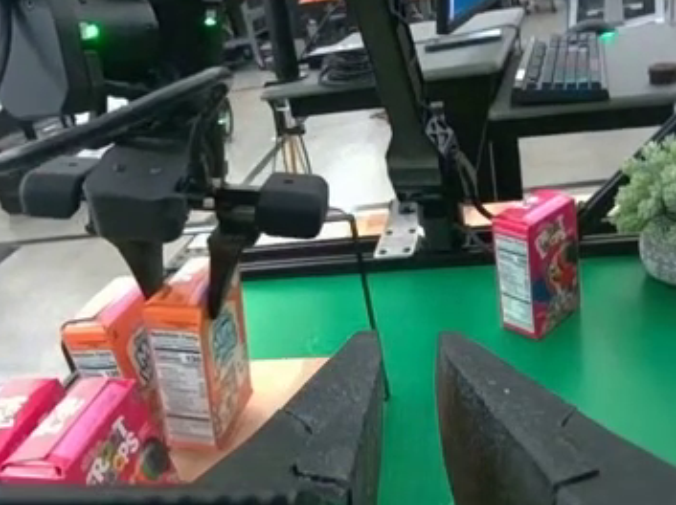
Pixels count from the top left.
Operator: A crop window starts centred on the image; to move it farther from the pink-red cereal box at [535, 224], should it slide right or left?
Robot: left
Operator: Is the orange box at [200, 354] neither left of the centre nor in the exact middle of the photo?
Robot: no
